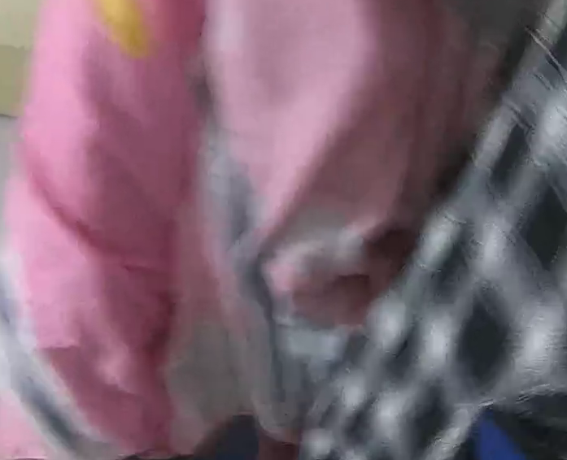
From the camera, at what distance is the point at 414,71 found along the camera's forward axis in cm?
27.1

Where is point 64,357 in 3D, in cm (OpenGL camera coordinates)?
(-16.1, -8.9, -41.9)

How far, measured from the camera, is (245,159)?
1.125ft

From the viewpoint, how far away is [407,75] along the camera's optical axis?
0.271m

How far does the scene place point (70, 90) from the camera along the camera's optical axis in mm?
357

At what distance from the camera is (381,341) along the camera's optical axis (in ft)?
1.104

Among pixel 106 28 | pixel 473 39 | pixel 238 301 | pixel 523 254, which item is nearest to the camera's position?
pixel 523 254

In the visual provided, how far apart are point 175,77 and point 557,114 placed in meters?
0.224

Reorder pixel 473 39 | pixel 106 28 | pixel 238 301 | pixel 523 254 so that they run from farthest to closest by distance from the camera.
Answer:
pixel 238 301 → pixel 106 28 → pixel 473 39 → pixel 523 254

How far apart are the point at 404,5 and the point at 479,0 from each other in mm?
40

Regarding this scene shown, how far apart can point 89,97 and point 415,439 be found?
26.7cm

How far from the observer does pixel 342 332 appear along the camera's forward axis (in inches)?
14.97

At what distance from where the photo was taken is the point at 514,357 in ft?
0.680

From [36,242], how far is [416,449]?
289 millimetres

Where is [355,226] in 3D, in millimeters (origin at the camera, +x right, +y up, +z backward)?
(38, 2, -328)

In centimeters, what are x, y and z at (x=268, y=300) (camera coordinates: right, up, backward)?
(-1.0, -4.5, -39.2)

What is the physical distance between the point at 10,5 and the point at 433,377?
6.915ft

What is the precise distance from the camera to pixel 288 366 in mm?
422

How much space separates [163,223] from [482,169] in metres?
0.213

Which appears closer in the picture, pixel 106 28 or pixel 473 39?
pixel 473 39

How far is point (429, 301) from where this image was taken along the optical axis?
11.48 inches

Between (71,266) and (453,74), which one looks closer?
(453,74)
